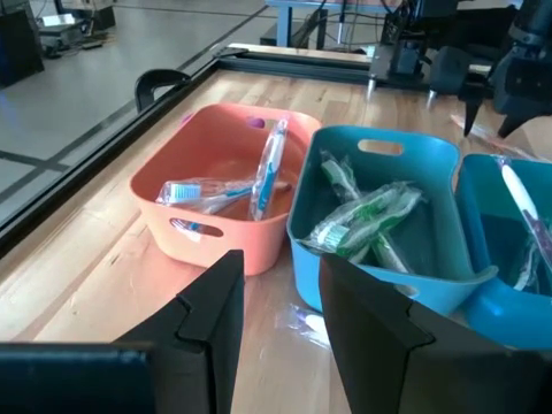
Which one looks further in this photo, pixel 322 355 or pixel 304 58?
pixel 304 58

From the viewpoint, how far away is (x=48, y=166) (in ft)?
7.13

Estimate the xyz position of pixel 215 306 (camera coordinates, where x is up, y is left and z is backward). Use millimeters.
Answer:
(-19, 12, -70)

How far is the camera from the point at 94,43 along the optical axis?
13.693 feet

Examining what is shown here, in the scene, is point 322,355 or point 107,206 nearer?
point 322,355

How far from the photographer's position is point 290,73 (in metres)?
0.76

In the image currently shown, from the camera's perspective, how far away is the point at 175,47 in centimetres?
407.0

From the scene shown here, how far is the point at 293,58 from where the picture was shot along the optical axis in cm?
79.8

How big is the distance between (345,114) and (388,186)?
0.27 m

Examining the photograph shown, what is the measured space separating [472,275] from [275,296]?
0.508ft

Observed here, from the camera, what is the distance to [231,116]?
0.46 meters

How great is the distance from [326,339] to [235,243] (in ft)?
0.35

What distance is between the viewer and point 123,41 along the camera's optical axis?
4.23 meters

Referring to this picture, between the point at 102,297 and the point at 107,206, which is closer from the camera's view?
the point at 102,297

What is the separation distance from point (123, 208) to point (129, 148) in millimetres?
139

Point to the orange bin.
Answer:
(213,190)

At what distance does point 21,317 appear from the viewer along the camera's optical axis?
11.78 inches

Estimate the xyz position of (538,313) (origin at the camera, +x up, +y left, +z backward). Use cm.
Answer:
(-7.3, -18.0, -26.8)
